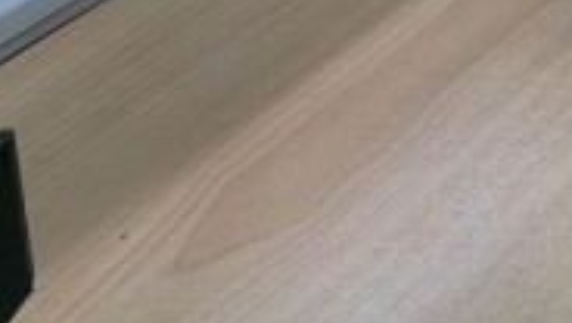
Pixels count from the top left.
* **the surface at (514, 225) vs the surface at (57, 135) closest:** The surface at (514, 225).
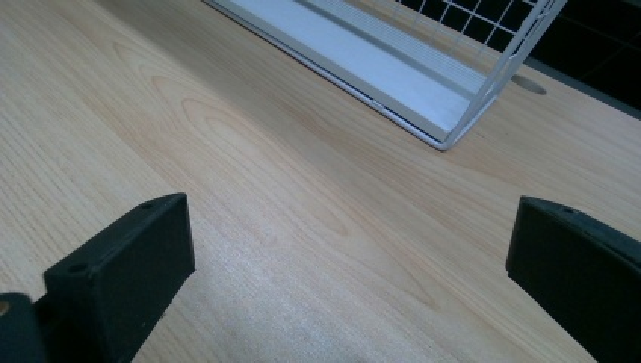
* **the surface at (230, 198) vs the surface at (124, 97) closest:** The surface at (230, 198).
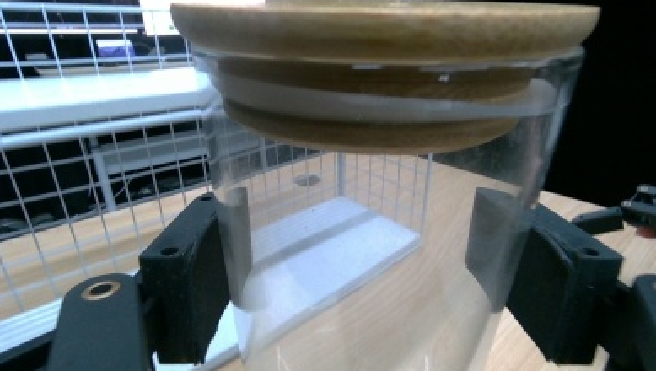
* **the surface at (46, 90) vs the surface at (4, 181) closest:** The surface at (46, 90).
